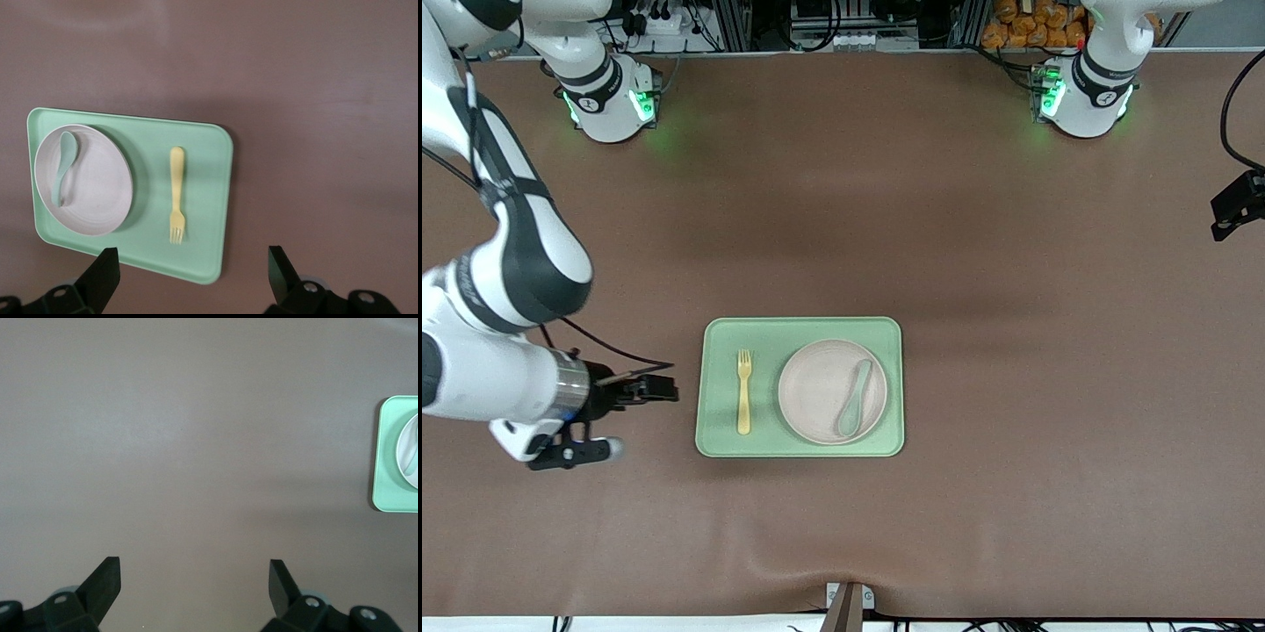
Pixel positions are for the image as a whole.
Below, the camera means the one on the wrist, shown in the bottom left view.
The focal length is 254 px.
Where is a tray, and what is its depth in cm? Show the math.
Location: (387, 482)
Edge pixels: (395, 396), (395, 511)
Apparent span = 511 − 396 = 115 px
Real span ≈ 26.7 cm
Distance = focal length × real span / apparent span = 254 × 26.7 / 115 = 59.0 cm
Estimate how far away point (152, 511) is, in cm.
61.5
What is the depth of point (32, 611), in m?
0.107
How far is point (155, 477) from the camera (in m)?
0.607
